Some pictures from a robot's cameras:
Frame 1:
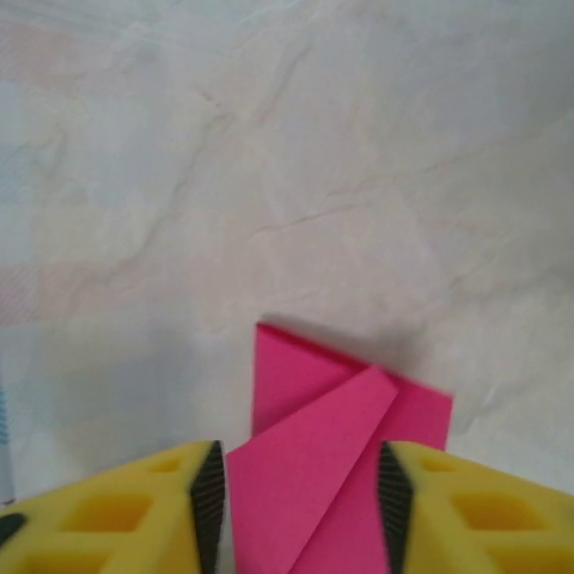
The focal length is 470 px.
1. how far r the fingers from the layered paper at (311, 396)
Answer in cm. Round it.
10 cm
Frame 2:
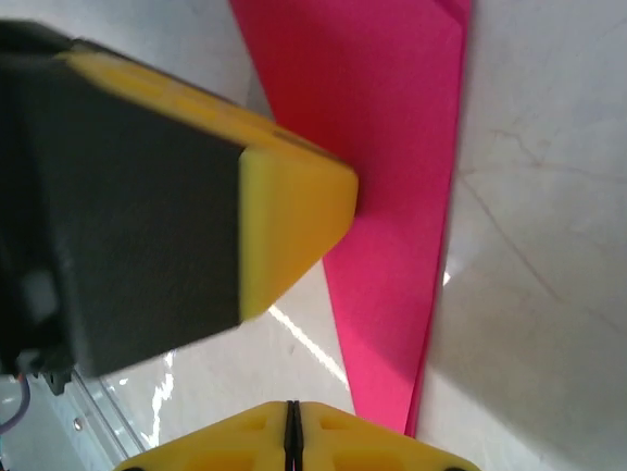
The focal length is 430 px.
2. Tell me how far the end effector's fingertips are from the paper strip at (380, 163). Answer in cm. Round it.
6 cm
